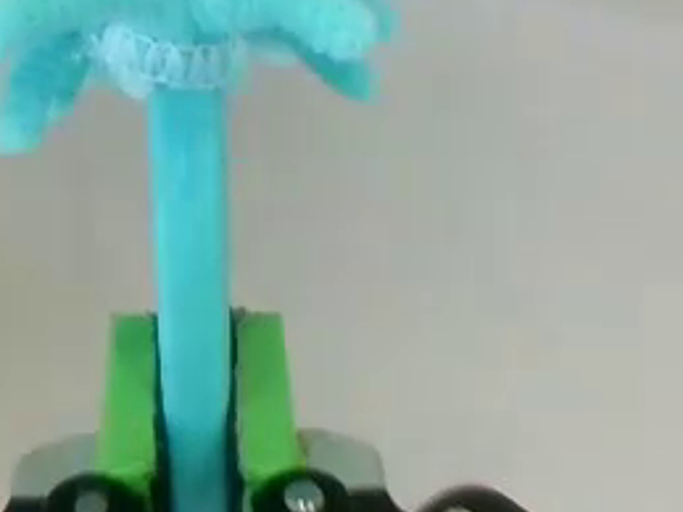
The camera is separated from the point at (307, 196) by 37.9 centimeters.
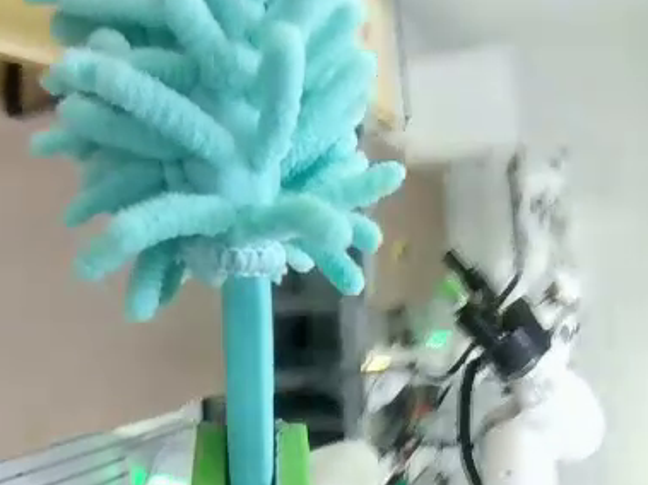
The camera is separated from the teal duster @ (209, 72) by 9.8 centimeters.
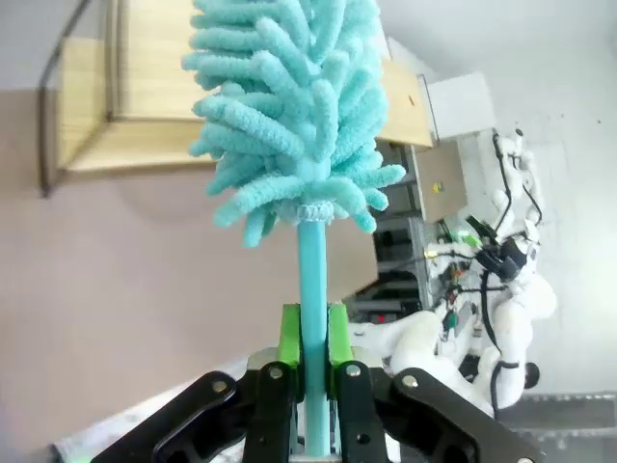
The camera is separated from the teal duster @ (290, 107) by 9.7 centimeters.
